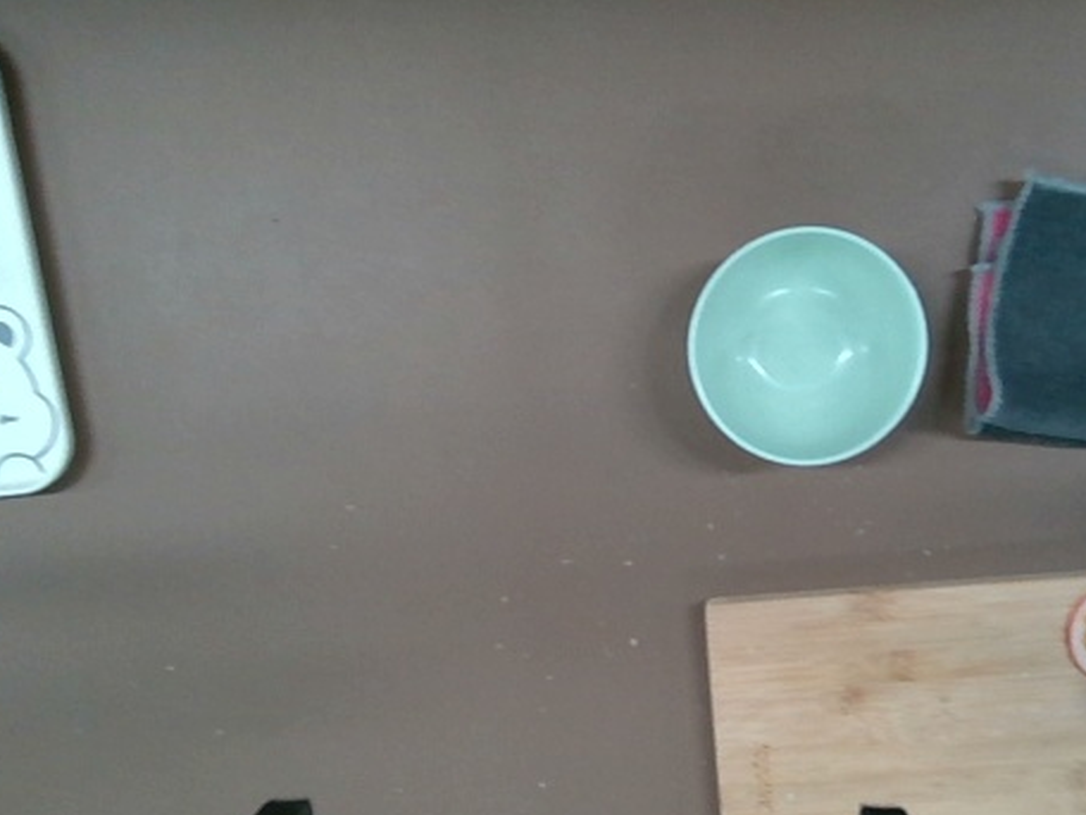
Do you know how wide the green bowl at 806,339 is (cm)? approximately 12.0 cm
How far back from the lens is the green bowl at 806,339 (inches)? approximately 19.8 in
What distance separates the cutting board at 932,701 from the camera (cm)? approximately 53.0 cm
